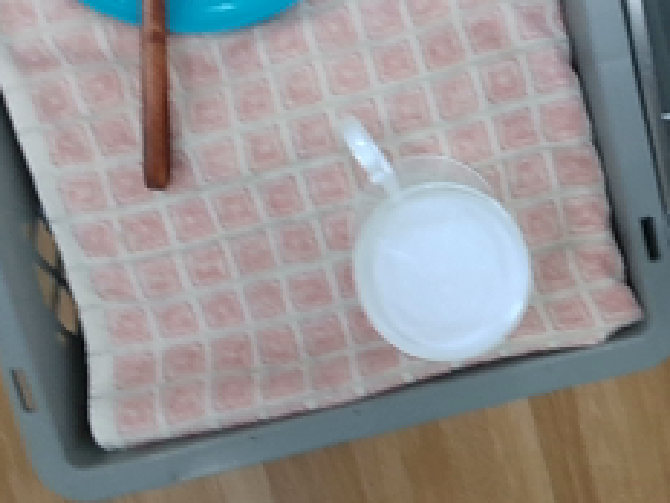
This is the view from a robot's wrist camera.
Planning a pinch grasp on the small white plastic cup: how wide is it?
That'd be about 6.1 centimetres.
Which is at a greater distance from the camera, the wooden spoon or the small white plastic cup?
It's the wooden spoon.
